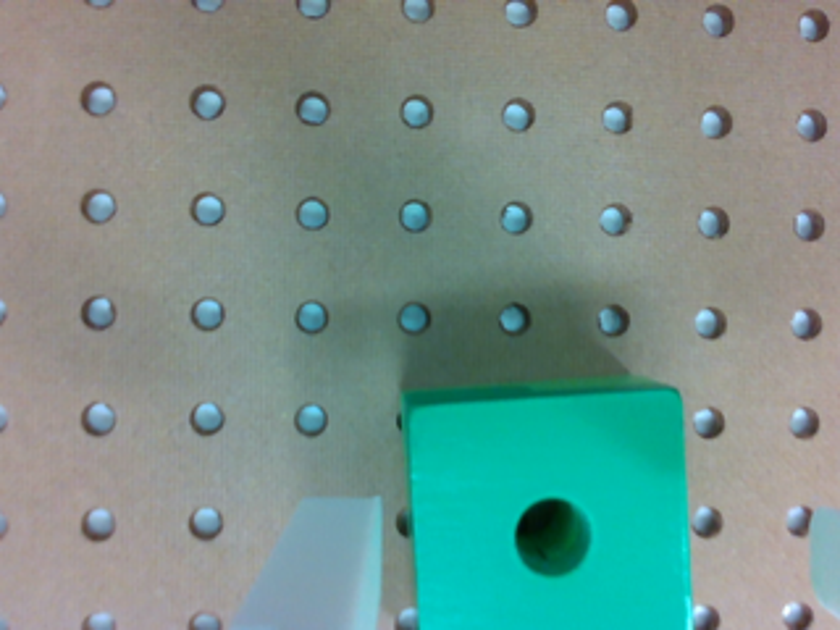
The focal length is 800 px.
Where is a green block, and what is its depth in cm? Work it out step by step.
Position in the image: (547, 486)
Edge pixels: (414, 517), (687, 500)
Size in pixels = √((687 − 414)² + (517 − 500)²) = 274 px
Real size ≈ 5.5 cm
Depth = focal length × real size / size in pixels = 800 × 5.5 / 274 = 16.1 cm
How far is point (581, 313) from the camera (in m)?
0.19
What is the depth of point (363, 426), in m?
0.19
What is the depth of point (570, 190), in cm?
19.4
